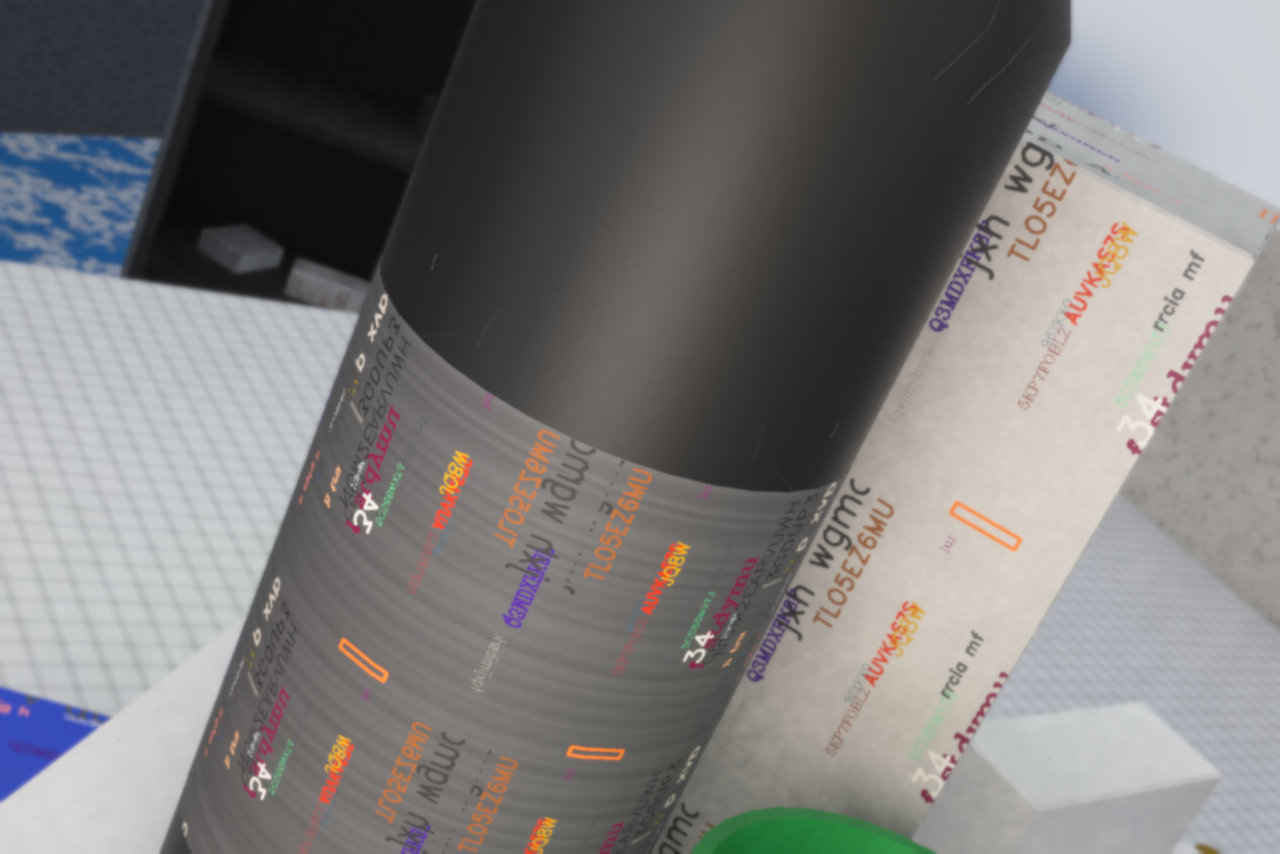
Of the two, the spot at x=1028, y=144 and the spot at x=17, y=724, the one nearest the camera is the spot at x=1028, y=144.
Along the camera's viewing axis, the spot at x=813, y=803 is 0.37 meters out.
The spot at x=615, y=491 is at a depth of 0.26 meters.
